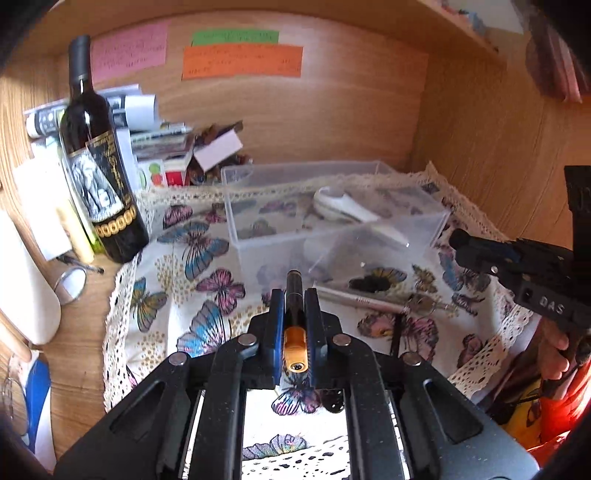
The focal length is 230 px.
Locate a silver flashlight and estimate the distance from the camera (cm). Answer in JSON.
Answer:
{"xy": [366, 301], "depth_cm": 21.0}

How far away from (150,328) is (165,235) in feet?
0.415

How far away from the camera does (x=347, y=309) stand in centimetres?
21.3

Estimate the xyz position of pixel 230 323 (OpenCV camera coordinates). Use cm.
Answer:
(-5.9, 7.6, 18.9)

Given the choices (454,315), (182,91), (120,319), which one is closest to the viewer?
(120,319)

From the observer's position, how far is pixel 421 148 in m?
0.466

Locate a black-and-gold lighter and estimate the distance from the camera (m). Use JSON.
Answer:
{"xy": [294, 321], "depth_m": 0.106}

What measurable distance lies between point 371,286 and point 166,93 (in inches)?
16.53

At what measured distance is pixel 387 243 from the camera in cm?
23.4

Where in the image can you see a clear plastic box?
(332,222)

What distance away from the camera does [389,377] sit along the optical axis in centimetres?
6.1

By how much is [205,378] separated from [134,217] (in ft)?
0.821

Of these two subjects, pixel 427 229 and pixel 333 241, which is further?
pixel 427 229

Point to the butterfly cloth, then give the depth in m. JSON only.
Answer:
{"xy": [174, 281], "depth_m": 0.217}

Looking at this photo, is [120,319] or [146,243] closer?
[120,319]

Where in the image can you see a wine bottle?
(96,163)

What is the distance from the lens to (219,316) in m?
0.193

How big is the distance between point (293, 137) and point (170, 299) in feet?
1.153

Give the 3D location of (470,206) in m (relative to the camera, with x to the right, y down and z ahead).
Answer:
(0.359, -0.067, 0.361)

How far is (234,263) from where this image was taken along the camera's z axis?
0.799 ft

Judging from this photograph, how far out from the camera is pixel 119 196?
197 millimetres

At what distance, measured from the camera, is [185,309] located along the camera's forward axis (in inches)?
7.59
